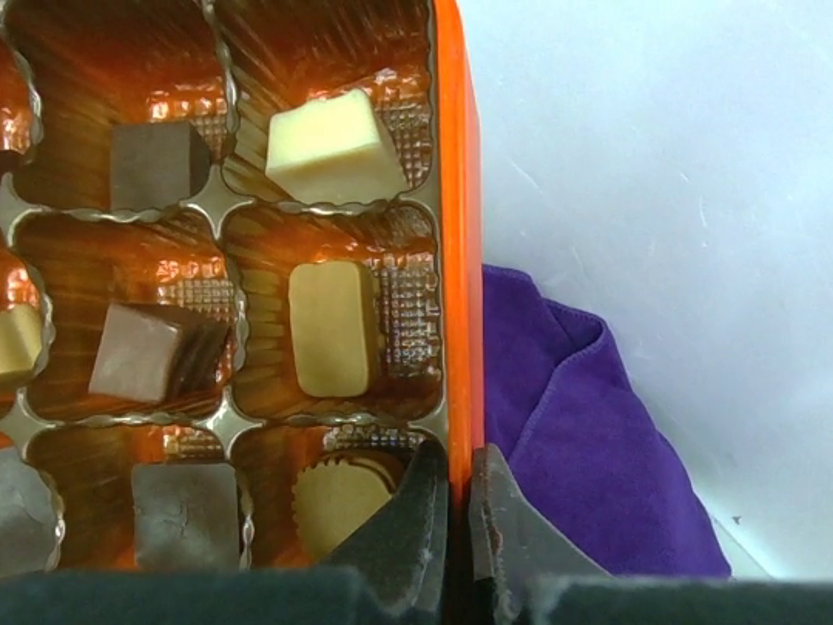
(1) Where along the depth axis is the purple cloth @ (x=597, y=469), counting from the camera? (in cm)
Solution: Approx. 34.5 centimeters
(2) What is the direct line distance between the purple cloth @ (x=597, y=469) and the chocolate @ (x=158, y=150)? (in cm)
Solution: Approx. 25.7 centimeters
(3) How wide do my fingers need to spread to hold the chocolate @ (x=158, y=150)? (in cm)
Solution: Approx. 2.4 centimeters
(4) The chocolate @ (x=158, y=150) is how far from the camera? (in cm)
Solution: Approx. 15.3 centimeters
